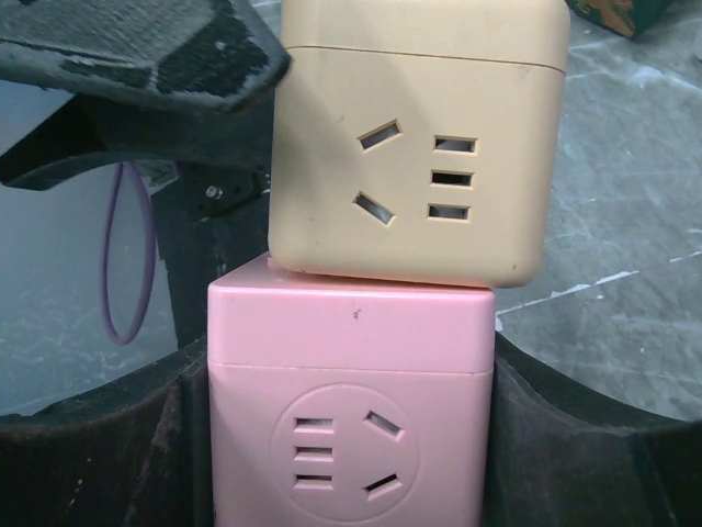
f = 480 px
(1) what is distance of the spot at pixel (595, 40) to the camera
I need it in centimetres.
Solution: 29.4 cm
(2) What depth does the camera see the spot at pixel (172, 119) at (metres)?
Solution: 0.164 m
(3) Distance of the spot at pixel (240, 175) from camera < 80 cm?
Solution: yes
